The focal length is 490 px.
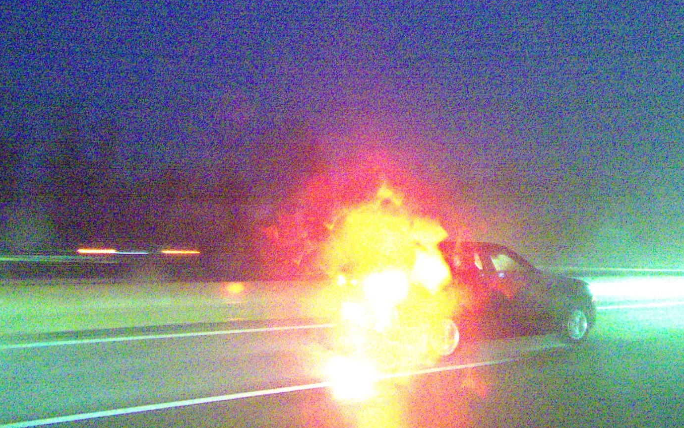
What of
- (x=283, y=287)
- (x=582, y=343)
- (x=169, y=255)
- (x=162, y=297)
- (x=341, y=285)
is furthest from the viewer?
(x=169, y=255)

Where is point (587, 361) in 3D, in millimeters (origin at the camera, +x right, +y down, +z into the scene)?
(3375, 1945, 6410)

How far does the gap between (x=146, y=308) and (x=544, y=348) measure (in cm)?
725

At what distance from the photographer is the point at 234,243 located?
5.61 metres

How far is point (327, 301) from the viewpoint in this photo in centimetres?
581

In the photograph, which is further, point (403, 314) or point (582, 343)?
point (582, 343)

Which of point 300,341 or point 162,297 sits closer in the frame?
point 300,341

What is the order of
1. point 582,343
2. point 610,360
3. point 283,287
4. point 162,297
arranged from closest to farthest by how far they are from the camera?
point 283,287
point 610,360
point 582,343
point 162,297

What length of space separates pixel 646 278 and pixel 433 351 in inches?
550

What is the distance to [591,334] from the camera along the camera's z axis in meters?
8.57

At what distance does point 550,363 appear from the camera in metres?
6.30

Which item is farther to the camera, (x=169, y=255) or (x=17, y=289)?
(x=169, y=255)

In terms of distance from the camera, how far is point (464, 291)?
6.76 meters

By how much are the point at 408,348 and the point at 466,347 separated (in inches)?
33.3

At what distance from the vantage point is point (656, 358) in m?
6.62

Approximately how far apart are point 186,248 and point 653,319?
36337mm

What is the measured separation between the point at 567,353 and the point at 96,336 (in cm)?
735

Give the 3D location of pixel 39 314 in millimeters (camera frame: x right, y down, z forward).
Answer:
(-5230, 1678, 8712)

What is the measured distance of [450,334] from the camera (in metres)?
6.65

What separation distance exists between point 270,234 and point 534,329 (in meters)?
5.78

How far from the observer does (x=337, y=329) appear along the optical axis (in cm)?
579

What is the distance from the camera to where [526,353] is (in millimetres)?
6963

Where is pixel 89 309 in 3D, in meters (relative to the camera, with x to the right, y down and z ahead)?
(-4.56, 1.67, 9.04)
